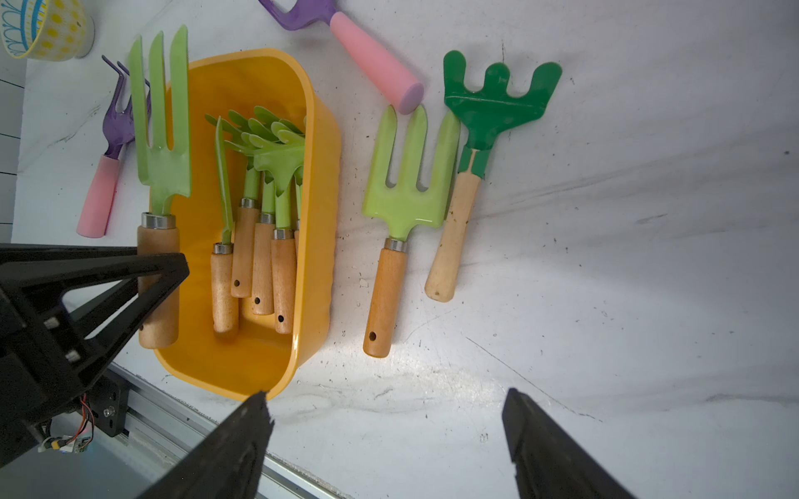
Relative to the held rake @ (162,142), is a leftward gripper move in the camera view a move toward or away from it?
toward
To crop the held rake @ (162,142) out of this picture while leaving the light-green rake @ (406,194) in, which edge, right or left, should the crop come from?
left
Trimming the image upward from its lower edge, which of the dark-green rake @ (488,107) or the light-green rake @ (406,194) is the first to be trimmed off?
the light-green rake
